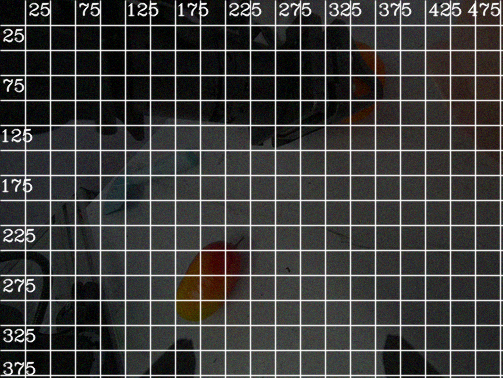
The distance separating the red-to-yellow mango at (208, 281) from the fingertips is 15.5 cm.
